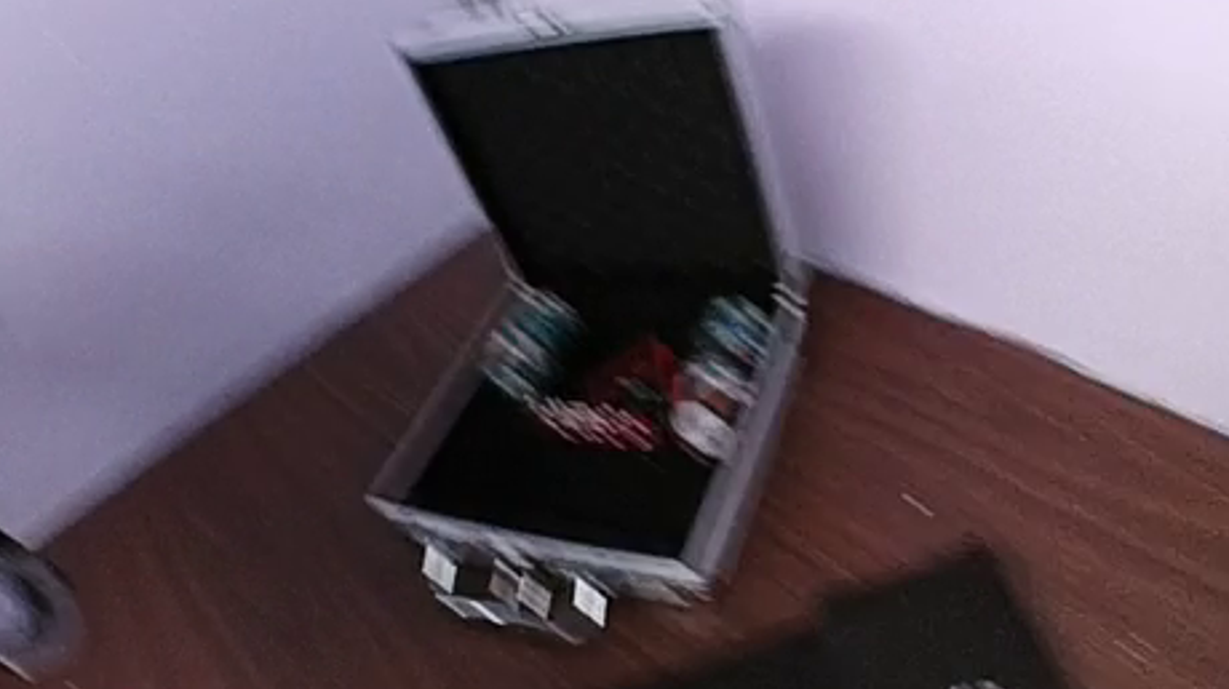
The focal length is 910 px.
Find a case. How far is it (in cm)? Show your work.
Position in the image: (605, 132)
Edges: (574, 637), (612, 2)
Span in pixels = √((612 − 574)² + (637 − 2)²) = 636 px
Real span ≈ 33.7 cm
Distance = focal length × real span ÷ span in pixels = 910 × 33.7 ÷ 636 = 48.2 cm
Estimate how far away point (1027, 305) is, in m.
0.494
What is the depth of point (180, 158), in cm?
70.5
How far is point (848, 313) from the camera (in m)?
0.597
